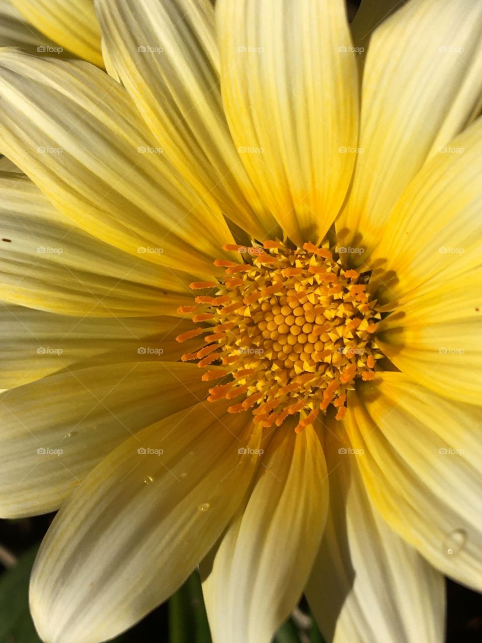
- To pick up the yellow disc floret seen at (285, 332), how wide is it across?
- 0.8 in.
